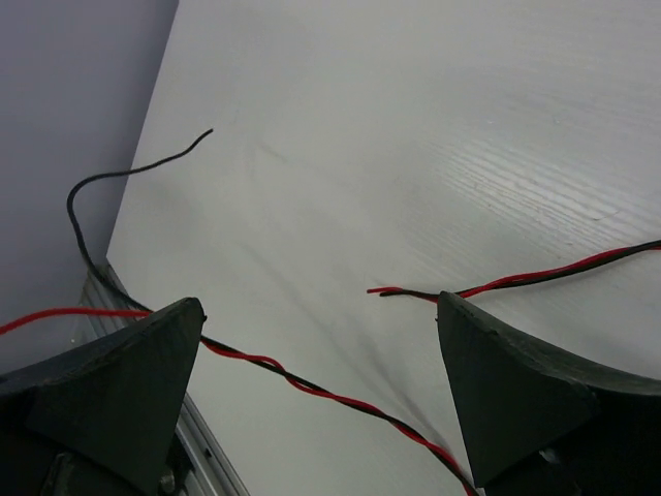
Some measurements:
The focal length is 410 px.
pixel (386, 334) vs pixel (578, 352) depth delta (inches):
3.0
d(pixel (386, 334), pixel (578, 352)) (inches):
4.5
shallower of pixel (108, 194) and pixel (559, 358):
pixel (559, 358)
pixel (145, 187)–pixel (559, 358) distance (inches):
22.2
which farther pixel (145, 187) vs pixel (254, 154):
pixel (145, 187)
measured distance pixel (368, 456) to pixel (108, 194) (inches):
21.7
